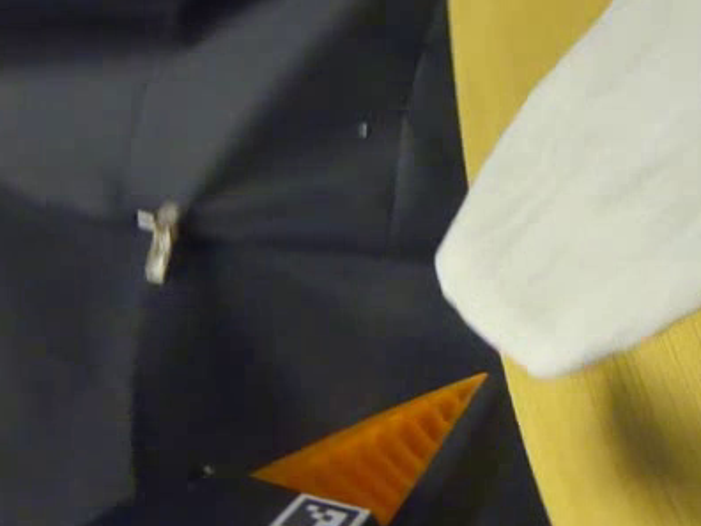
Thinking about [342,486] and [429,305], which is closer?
[342,486]

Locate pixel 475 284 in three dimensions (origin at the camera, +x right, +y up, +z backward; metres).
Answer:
(0.053, -0.010, -0.242)

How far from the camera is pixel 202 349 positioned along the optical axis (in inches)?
26.50

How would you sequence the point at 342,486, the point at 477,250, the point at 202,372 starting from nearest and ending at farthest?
the point at 342,486 → the point at 477,250 → the point at 202,372

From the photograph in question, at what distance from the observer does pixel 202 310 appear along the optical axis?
0.688 m

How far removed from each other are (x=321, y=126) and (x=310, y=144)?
2.8cm

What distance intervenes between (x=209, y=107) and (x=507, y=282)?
0.570 metres

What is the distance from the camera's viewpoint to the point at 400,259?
73.0 centimetres

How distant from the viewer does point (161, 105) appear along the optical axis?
0.691 metres

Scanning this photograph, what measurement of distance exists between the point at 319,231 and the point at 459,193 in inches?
7.49

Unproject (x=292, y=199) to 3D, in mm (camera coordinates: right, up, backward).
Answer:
(-74, 85, -721)

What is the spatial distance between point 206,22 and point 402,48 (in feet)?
0.874

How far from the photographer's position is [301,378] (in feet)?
2.246

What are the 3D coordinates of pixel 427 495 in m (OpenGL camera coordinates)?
(0.009, -0.053, -0.108)

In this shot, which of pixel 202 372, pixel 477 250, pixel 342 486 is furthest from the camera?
pixel 202 372

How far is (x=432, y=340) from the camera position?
716mm

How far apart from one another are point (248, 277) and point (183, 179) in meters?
0.157

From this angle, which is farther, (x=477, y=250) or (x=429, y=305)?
(x=429, y=305)

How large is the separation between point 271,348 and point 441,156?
349 mm

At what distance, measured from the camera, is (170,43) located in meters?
0.670

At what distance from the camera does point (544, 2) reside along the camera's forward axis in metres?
0.297

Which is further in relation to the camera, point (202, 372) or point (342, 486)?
point (202, 372)

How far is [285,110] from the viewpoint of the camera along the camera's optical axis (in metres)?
0.694
